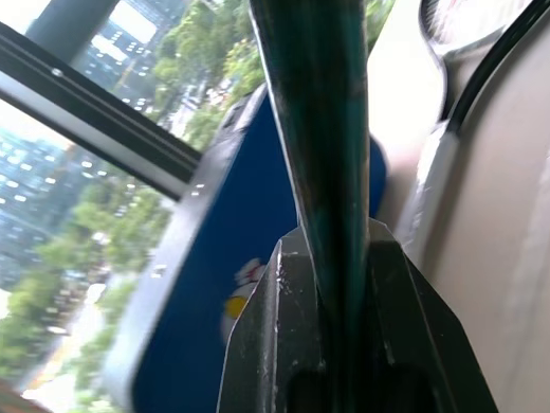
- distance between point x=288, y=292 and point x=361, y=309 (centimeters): 1.2
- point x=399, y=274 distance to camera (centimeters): 6.8
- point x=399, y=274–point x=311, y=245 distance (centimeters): 1.7
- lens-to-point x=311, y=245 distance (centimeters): 6.4
